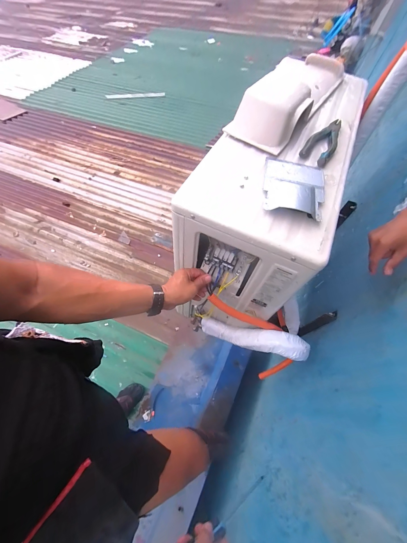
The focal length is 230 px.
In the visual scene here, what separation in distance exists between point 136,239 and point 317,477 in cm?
173.4

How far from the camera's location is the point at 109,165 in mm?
2358

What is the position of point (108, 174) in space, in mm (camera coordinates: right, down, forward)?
(-964, -983, 2294)

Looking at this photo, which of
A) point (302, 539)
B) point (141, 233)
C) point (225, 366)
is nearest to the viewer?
point (302, 539)

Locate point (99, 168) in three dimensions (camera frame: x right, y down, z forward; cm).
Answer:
(-106.7, -105.5, 231.2)

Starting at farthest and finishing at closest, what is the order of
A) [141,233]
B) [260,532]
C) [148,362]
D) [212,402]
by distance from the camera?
1. [141,233]
2. [148,362]
3. [212,402]
4. [260,532]

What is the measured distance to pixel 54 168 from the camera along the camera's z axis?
7.678 ft

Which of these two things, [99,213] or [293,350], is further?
[99,213]

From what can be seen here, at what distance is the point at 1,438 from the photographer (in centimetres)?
24.9

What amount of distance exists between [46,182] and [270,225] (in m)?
2.608

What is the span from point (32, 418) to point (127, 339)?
3.837 feet

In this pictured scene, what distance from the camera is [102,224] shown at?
193.6cm

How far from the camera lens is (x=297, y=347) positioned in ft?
1.948

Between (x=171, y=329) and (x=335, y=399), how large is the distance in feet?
3.421

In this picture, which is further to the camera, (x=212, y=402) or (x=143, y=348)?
(x=143, y=348)

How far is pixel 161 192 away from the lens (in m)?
2.157

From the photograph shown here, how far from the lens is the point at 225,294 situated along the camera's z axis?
0.600 m

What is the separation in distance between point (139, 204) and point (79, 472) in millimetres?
1984

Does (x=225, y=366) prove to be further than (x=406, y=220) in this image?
Yes

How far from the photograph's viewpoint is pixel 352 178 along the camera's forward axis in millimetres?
1208

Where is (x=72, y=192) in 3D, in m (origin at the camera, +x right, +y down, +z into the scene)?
(-1.261, -0.767, 2.185)

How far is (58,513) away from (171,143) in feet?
9.146

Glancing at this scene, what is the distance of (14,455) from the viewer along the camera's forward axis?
0.266 m
